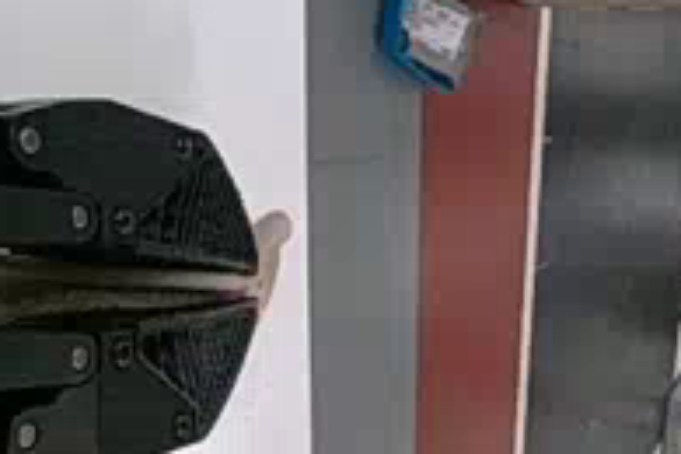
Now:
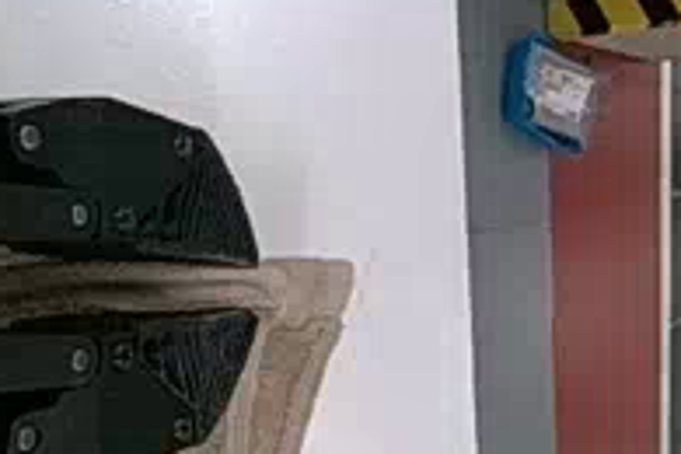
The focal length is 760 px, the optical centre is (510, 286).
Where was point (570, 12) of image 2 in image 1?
out of view
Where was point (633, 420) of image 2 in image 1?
[494, 359]
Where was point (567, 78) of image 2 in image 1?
[443, 14]
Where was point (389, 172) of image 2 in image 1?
[228, 84]
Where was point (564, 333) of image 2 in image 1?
[429, 270]
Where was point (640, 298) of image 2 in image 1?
[507, 241]
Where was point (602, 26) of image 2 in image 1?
out of view
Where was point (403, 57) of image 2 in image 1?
out of view
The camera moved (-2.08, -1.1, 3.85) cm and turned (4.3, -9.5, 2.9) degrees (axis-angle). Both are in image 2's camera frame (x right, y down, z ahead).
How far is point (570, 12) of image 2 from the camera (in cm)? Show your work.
Same point in image 1: out of view, so can't triangulate
Depth by eye ≈ 196.4 cm
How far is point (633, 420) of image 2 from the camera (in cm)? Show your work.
Same point in image 1: (494, 359)
Lens distortion: small
Without the rotation = (494, 359) rotated by (-4.3, 9.5, -2.9) degrees = (627, 416)
Parallax in x = 627 - 633 = -6 px, too small to triangulate
Depth by eye ≈ 276.9 cm
